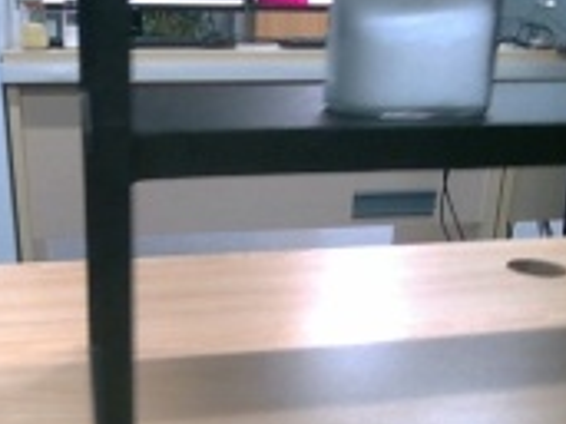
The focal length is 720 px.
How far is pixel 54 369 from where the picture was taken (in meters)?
0.345

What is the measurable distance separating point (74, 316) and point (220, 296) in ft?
0.309

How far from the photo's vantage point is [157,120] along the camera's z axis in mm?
217

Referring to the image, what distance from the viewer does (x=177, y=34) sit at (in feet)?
6.285

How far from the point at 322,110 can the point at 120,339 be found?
4.11 inches

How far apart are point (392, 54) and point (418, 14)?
0.014 m

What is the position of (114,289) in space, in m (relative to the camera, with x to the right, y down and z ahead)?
(-0.047, 0.022, 0.194)

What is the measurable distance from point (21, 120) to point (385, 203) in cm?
88.6

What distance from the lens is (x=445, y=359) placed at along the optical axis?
14.84 inches

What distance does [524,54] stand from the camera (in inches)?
72.03

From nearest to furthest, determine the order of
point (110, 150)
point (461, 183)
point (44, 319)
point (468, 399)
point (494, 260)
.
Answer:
point (110, 150), point (468, 399), point (44, 319), point (494, 260), point (461, 183)

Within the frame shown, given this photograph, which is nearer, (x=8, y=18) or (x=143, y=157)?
(x=143, y=157)

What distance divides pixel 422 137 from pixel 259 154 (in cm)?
5.1

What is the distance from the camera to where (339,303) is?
0.459 metres

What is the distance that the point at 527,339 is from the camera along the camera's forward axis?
40.9 centimetres

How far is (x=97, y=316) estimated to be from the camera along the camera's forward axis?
0.195 metres

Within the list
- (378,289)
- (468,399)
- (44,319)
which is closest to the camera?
(468,399)

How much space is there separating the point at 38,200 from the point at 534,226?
125.5 cm

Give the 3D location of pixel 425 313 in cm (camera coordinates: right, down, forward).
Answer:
(8.5, 6.2, 44.6)

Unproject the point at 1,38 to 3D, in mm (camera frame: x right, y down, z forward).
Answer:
(-593, -366, 1493)

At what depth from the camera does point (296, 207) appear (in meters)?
1.758

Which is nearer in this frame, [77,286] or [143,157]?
[143,157]

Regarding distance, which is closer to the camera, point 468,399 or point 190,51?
point 468,399
